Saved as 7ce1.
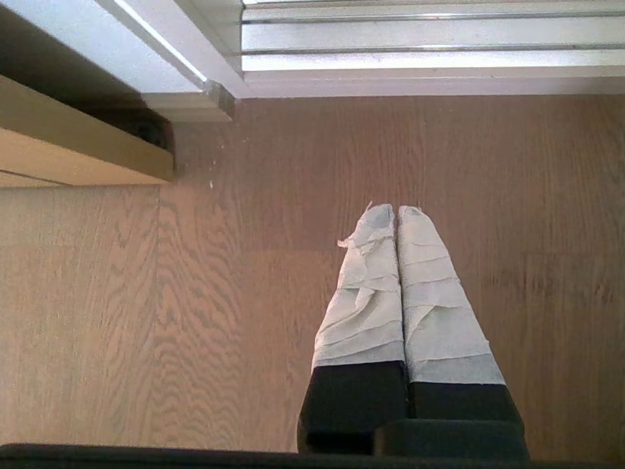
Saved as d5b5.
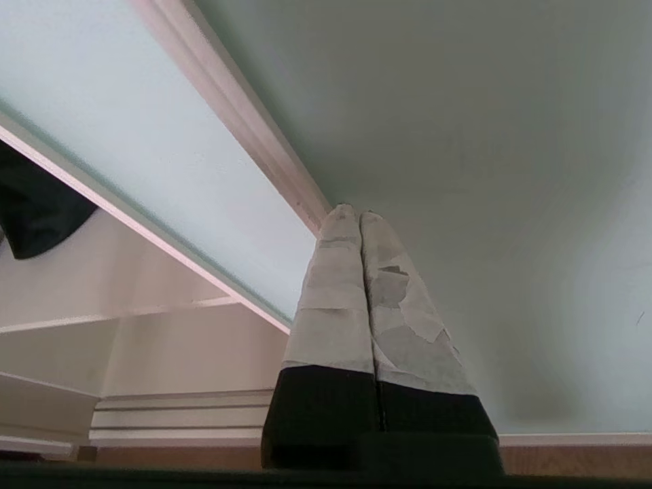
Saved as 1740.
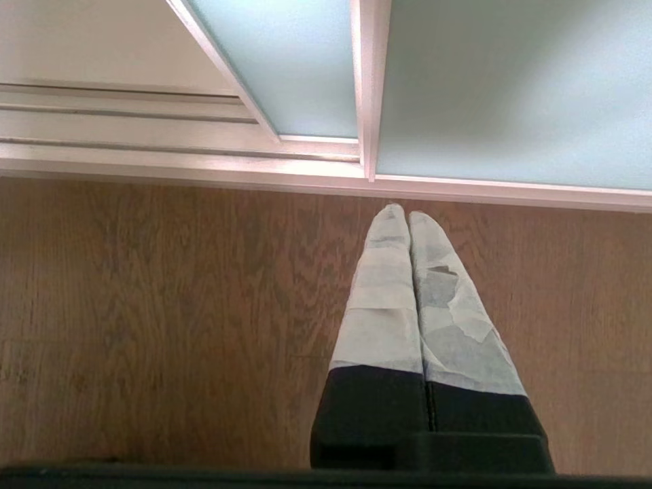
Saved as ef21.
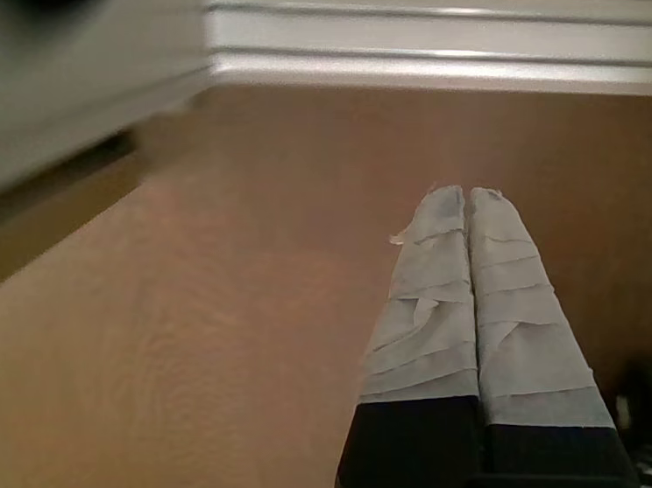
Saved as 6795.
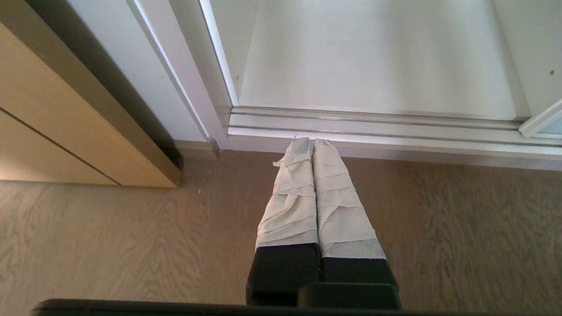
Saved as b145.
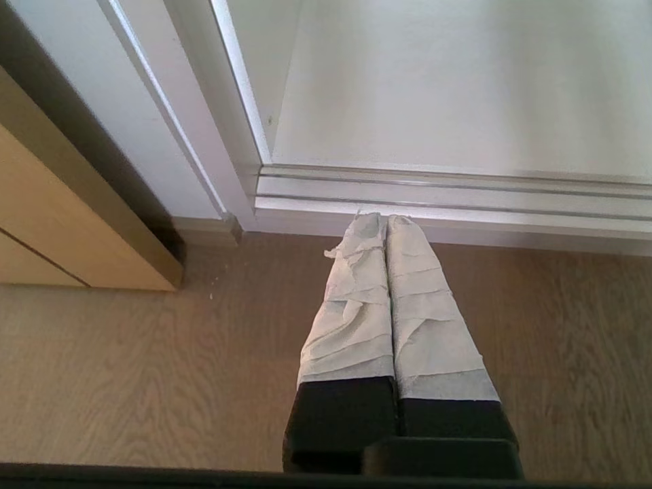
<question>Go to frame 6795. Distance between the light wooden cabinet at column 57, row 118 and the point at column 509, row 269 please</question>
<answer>Close to 0.962 meters.</answer>
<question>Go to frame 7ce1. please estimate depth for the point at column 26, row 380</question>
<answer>Approximately 0.684 meters.</answer>
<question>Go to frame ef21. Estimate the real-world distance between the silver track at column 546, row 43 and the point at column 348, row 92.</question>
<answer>It comes to 0.230 meters.</answer>
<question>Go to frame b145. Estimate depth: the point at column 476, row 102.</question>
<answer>Around 0.812 meters.</answer>
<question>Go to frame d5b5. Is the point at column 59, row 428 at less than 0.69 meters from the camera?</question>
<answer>Nope.</answer>
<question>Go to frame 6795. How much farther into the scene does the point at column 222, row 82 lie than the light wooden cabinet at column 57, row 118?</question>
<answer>About 0.238 meters further away.</answer>
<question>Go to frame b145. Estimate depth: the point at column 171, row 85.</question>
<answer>0.483 meters.</answer>
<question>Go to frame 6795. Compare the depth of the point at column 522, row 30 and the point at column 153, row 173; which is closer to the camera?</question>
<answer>I'd say the point at column 153, row 173.</answer>
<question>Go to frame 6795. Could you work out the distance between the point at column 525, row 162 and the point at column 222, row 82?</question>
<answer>I'd say 0.811 meters.</answer>
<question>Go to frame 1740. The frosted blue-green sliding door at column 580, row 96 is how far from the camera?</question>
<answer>Approximately 0.286 meters.</answer>
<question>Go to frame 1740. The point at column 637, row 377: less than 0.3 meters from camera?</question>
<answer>Nope.</answer>
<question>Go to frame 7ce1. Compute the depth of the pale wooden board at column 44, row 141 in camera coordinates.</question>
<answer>Around 0.402 meters.</answer>
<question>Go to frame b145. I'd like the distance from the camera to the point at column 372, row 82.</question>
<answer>It's about 0.844 meters away.</answer>
